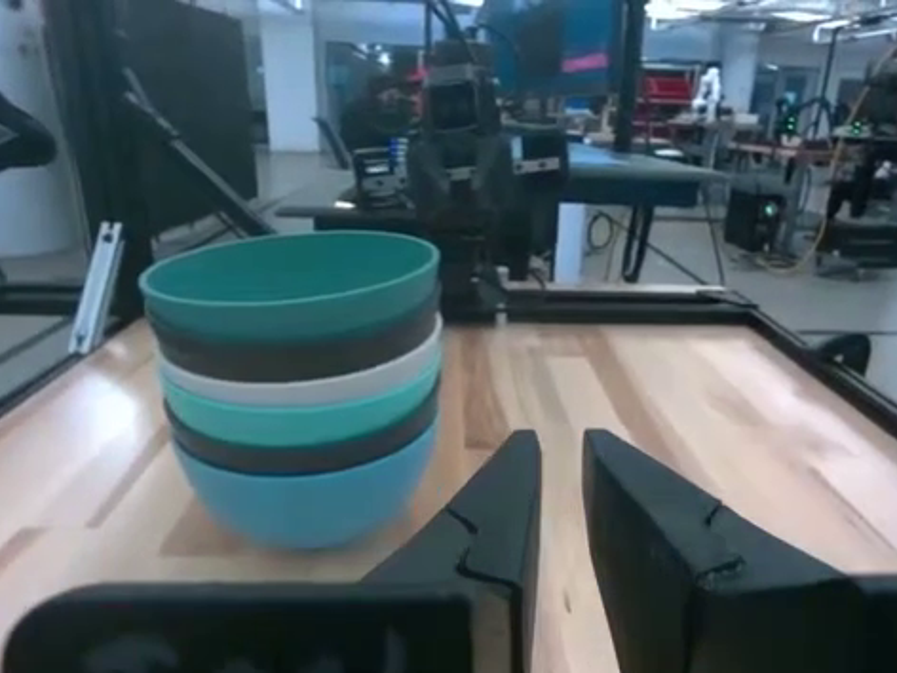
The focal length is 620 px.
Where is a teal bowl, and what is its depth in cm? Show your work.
Position in the image: (318, 301)
Endpoints: (146, 300), (436, 276)
Size in the image = √((436 − 146)² + (300 − 276)²) = 291 px
Physical size ≈ 13.1 cm
Distance = focal length × physical size ÷ size in the image = 620 × 13.1 ÷ 291 = 27.9 cm
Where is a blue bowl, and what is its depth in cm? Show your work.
Position in the image: (297, 512)
Endpoints: (201, 501), (419, 480)
Size in the image = √((419 − 201)² + (501 − 480)²) = 219 px
Physical size ≈ 11.1 cm
Distance = focal length × physical size ÷ size in the image = 620 × 11.1 ÷ 219 = 31.4 cm
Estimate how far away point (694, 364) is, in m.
0.65
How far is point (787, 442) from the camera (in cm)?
49.9
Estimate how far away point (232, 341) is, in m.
0.27
